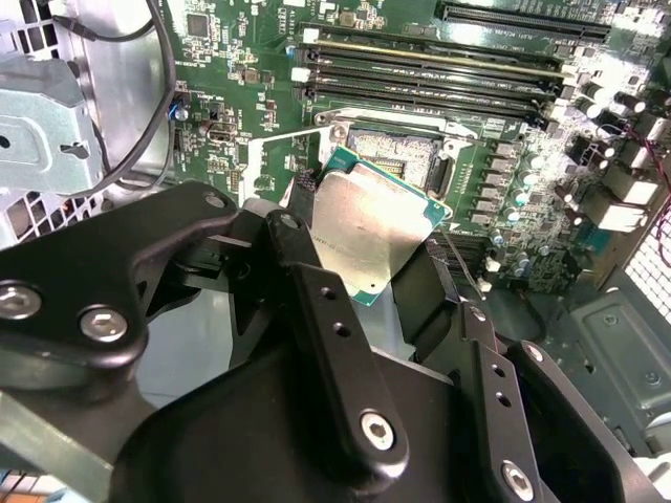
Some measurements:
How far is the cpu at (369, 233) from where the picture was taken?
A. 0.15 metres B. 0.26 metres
A.

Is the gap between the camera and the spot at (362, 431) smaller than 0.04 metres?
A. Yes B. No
B.

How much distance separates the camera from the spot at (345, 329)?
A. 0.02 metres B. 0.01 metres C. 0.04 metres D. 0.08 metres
D.

